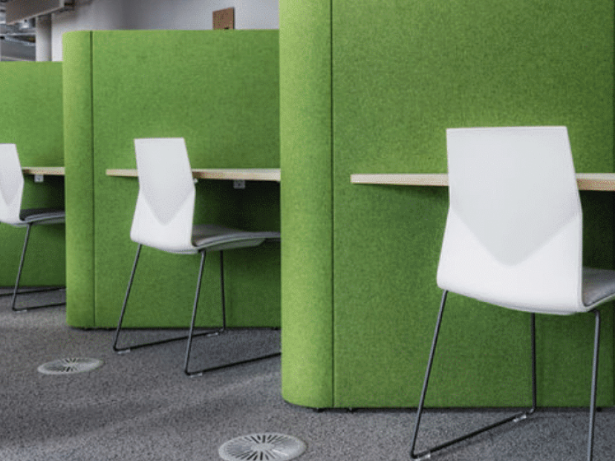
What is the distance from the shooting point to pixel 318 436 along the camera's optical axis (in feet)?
7.38

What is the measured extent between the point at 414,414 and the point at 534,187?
3.15 feet

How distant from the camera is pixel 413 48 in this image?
7.85ft

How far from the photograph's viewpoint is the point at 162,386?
9.03 feet

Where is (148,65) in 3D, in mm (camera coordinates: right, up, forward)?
(-737, 765, 3529)

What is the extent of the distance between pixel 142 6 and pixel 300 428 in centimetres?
1037

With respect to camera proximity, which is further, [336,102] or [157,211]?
[157,211]

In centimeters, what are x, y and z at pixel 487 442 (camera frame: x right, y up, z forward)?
(52, -61, 218)

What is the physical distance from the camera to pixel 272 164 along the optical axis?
354cm

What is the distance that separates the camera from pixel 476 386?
2461mm

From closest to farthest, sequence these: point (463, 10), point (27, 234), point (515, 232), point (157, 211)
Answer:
point (515, 232)
point (463, 10)
point (157, 211)
point (27, 234)

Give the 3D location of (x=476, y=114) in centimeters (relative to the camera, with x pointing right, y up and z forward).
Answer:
(54, 37, 240)

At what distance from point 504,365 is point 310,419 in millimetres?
649

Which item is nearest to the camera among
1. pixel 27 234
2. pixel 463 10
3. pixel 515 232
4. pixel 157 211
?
pixel 515 232

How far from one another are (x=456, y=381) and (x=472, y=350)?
11 cm

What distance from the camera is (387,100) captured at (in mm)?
2419

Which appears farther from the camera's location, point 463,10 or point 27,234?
point 27,234

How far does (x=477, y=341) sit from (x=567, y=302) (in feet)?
2.36

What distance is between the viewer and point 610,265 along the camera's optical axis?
7.99 ft

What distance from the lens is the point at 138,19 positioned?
461 inches

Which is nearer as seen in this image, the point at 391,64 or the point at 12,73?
the point at 391,64

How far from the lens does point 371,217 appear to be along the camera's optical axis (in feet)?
8.02

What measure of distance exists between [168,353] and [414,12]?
173cm
